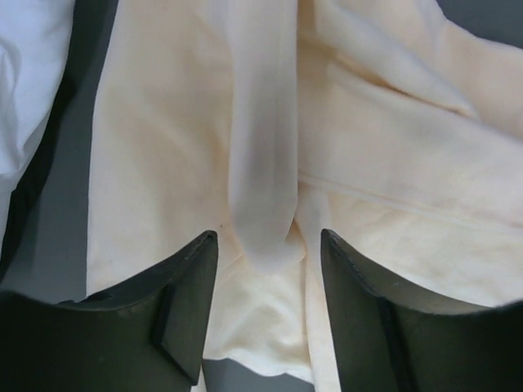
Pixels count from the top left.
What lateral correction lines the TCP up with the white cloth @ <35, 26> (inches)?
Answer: Just about 4.0 in left.
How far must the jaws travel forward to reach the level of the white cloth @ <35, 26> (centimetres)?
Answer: I'd say 6.4 cm.
